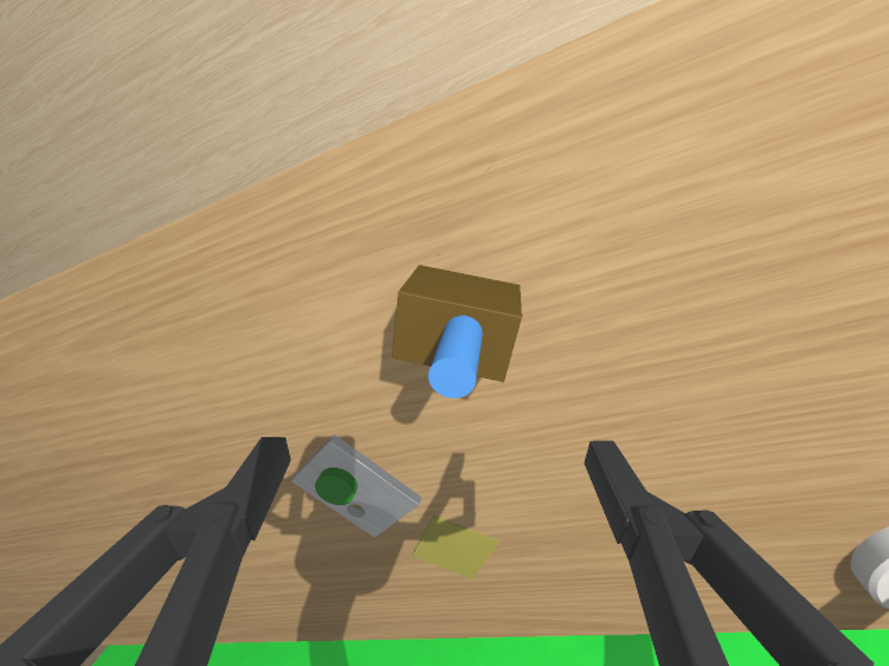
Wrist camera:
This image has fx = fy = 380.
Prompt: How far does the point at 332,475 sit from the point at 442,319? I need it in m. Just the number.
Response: 0.198

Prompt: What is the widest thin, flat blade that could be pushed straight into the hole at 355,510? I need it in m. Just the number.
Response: 0.018

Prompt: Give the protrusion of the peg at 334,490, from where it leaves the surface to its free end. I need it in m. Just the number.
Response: 0.010

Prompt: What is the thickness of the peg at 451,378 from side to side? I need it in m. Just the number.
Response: 0.021

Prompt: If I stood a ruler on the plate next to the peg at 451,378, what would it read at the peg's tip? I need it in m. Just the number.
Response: 0.045

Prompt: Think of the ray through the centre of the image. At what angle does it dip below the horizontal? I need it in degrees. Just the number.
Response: 62

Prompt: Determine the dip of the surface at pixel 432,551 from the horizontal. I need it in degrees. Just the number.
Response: 0

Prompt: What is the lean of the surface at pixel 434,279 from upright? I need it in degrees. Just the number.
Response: 0

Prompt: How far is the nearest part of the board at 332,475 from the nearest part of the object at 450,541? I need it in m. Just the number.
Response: 0.022

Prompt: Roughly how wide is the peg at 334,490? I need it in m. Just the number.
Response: 0.035

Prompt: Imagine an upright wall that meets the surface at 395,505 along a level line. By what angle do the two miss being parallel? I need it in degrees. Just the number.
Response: 90

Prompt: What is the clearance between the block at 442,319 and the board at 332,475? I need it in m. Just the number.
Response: 0.132

